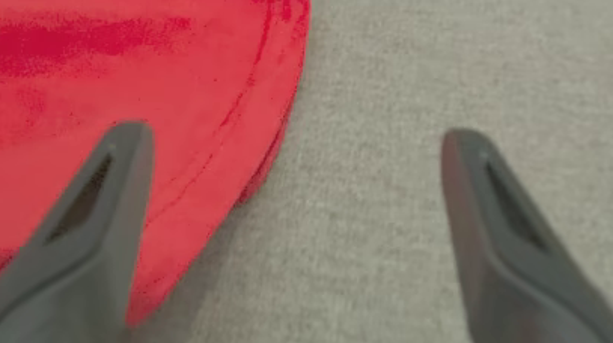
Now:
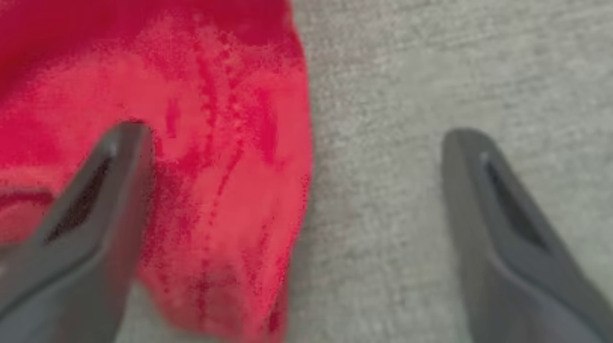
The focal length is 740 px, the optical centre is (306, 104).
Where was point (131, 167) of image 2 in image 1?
on the gripper
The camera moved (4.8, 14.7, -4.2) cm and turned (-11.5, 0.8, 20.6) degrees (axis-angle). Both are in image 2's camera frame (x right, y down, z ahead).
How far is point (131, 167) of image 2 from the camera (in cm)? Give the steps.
Same point in image 1: it moves with the camera, so can't triangulate
Depth ≈ 9.6 cm
